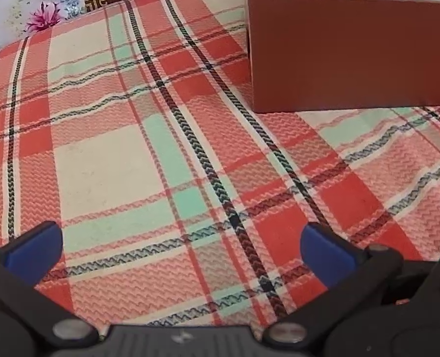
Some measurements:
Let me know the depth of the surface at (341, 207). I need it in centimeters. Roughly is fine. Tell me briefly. Along the camera's viewing axis, the surface at (341, 207) is 22 cm out.
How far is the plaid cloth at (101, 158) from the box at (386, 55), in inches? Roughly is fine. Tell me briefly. The plaid cloth at (101, 158) and the box at (386, 55) are 9 in apart.
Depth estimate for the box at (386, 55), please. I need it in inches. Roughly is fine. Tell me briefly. Measured from the camera, the box at (386, 55) is 9 in away.
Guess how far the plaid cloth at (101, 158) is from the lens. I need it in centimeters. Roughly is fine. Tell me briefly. The plaid cloth at (101, 158) sits 27 cm from the camera.
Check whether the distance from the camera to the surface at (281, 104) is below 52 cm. Yes.
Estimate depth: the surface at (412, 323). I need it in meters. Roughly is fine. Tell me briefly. In camera coordinates, the surface at (412, 323) has a depth of 0.06 m.
